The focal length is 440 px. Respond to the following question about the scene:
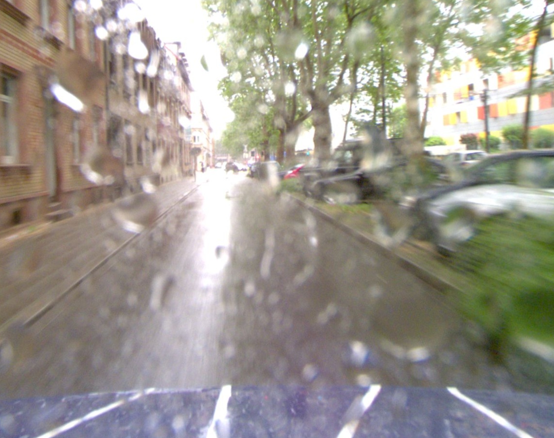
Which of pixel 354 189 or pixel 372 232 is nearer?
pixel 372 232

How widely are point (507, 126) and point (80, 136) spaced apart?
37112mm

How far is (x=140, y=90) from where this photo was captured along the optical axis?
21955 millimetres

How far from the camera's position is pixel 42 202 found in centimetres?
1001

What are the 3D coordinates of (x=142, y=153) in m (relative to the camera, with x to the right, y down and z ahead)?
(-7.25, -3.47, 22.36)

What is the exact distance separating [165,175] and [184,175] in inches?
530

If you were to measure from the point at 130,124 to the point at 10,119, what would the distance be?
11.0 metres

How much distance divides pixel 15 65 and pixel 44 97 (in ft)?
7.57

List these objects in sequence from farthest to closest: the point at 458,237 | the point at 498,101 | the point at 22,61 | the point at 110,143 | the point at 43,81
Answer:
the point at 498,101 > the point at 110,143 > the point at 43,81 > the point at 22,61 > the point at 458,237

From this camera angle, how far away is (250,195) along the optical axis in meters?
19.7

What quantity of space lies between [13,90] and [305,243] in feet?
23.2

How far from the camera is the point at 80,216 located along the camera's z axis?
12479mm

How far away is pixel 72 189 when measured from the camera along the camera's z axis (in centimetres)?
1210

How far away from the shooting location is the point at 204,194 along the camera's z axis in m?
21.8

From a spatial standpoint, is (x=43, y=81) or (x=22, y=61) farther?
(x=43, y=81)

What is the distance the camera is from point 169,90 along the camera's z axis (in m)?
33.7

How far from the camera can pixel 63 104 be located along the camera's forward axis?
11.3 meters

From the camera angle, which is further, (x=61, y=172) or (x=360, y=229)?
(x=61, y=172)

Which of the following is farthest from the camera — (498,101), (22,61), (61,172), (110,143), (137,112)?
(498,101)

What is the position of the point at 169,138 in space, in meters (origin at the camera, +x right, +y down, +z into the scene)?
(-8.44, -6.19, 32.54)

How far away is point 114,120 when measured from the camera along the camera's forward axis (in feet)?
56.4

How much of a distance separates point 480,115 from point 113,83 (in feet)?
140

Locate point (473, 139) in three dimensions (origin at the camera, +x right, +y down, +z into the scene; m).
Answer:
(18.72, -7.99, 44.76)
